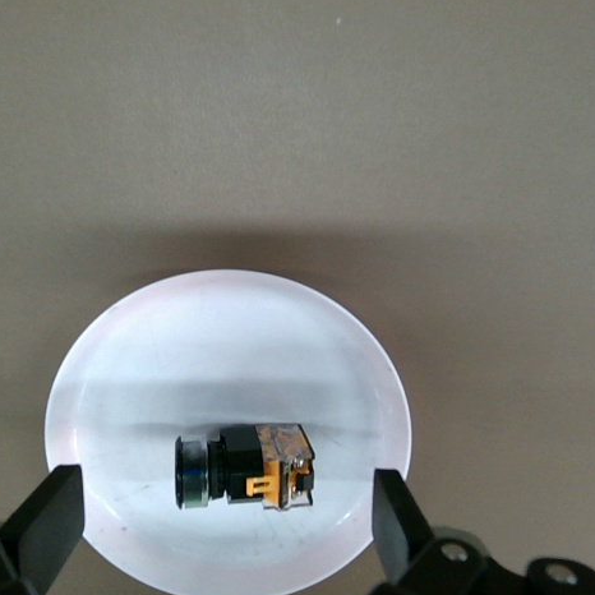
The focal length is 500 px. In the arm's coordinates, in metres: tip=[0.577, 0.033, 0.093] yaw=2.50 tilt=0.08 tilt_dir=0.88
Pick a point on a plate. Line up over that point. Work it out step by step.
Plate: pixel (203, 350)
Going straight down, the gripper lands at: (243, 378)
Error right in the picture: about -0.020 m
Error up in the picture: about 0.015 m
Picture right, in the arm's axes = (cos(yaw), sin(yaw)) = (cos(2.50), sin(2.50)) = (-0.801, 0.598)
Picture up, in the arm's axes = (-sin(yaw), cos(yaw)) = (-0.598, -0.801)
Move = error right * picture right + error up * picture up = -0.020 * (-0.801, 0.598) + 0.015 * (-0.598, -0.801) = (0.007, -0.024) m
Target = tip + move = (0.577, 0.033) + (0.007, -0.024) = (0.584, 0.009) m
Length of the move = sqrt(0.007^2 + (-0.024)^2) = 0.025 m
Lined up before the move (within 0.02 m)? 0.025 >= 0.02, so no
